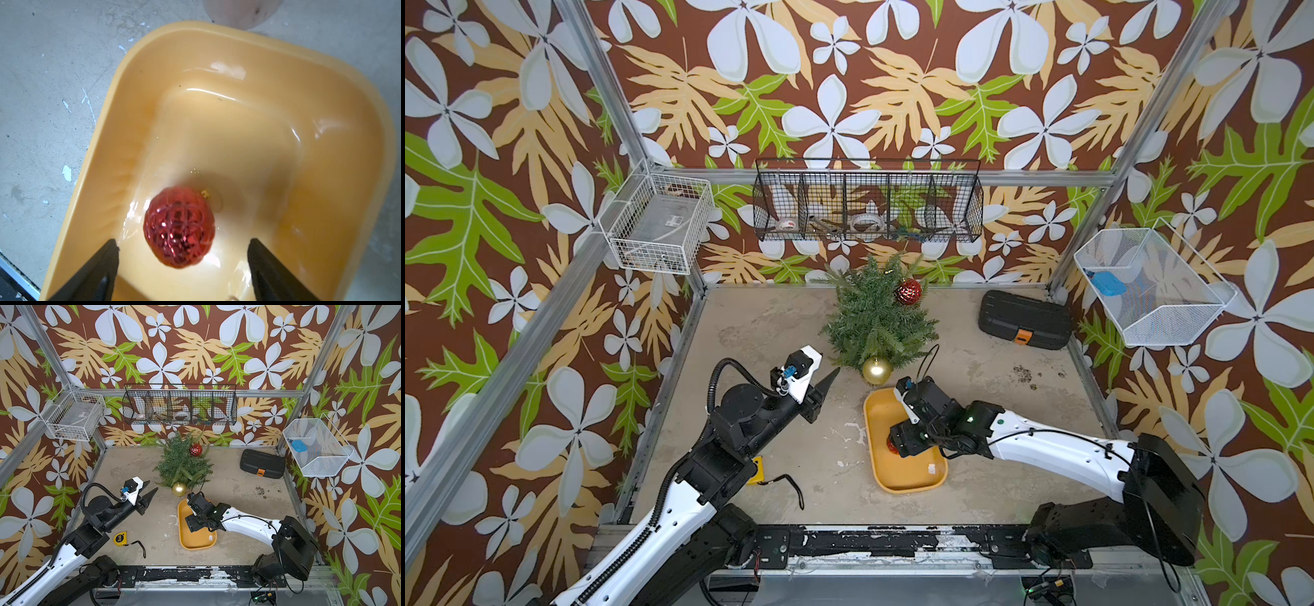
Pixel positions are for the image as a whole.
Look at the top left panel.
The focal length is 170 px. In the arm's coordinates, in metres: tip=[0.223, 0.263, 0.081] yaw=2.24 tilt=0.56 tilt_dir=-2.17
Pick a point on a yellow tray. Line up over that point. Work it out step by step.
Yellow tray: at (335, 110)
Spot straight below the gripper: (188, 234)
Gap right in the image ≈ 0.092 m
Gap up in the image ≈ 0.076 m
Image right, in the arm's axes = (cos(yaw), sin(yaw)) = (cos(2.24), sin(2.24)) = (-0.620, 0.784)
Image up, in the arm's axes = (-sin(yaw), cos(yaw)) = (-0.784, -0.620)
Move = gap right * image right + gap up * image up = 0.092 * (-0.620, 0.784) + 0.076 * (-0.784, -0.620) = (-0.117, 0.025) m
Target = tip + move = (0.223, 0.263) + (-0.117, 0.025) = (0.106, 0.288) m
Distance to move = sqrt((-0.117)^2 + 0.025^2) = 0.120 m
Lined up before the move (within 0.02 m)? 0.120 >= 0.02, so no
